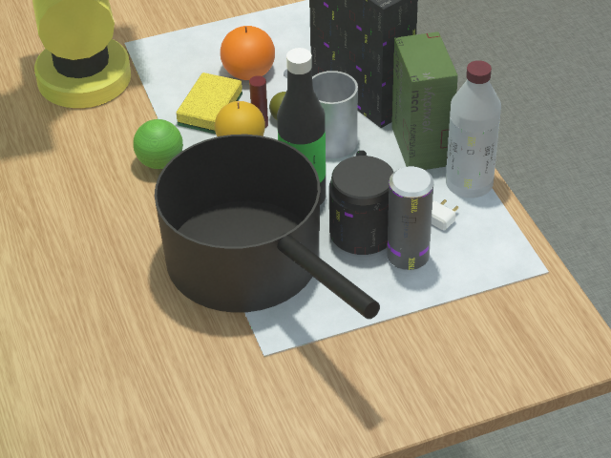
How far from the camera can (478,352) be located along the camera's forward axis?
162.0cm

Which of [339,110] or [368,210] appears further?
[339,110]

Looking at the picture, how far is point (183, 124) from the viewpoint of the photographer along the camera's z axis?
75.15 inches

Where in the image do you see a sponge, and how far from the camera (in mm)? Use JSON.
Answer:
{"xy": [207, 101], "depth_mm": 1912}

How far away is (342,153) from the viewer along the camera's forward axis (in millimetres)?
1857

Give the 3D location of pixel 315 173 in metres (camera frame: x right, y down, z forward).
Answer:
(0.012, -0.068, 1.672)

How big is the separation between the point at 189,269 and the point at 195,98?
361 millimetres

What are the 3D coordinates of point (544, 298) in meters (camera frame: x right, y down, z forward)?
(0.292, 0.084, 1.678)

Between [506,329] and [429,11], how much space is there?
6.628ft

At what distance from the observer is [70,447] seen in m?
1.537

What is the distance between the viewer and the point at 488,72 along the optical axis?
168.0 centimetres

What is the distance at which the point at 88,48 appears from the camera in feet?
6.200

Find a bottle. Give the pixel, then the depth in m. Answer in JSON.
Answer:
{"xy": [474, 134], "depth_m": 1.722}

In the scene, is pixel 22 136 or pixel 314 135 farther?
pixel 22 136

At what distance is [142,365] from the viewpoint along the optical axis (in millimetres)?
1617

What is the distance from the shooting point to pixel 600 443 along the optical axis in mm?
2582

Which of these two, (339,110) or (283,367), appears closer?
(283,367)

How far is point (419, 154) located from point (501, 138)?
1.413 m

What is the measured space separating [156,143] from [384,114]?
1.045 ft
